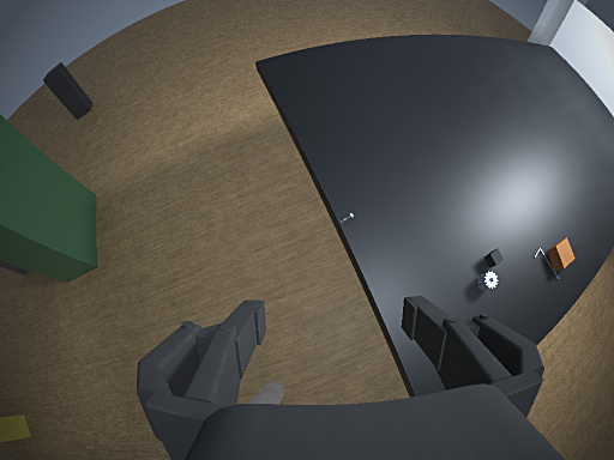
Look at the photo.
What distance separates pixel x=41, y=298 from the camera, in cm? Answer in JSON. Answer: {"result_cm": 109.4}
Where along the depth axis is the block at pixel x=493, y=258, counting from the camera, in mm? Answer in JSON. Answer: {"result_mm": 325}
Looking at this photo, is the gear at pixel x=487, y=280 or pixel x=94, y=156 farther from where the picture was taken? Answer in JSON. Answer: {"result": "pixel x=94, y=156"}
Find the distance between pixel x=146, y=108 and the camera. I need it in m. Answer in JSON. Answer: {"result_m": 1.586}
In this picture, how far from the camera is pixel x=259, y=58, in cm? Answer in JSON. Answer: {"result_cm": 170.0}
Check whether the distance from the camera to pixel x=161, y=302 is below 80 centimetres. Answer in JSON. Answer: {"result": false}
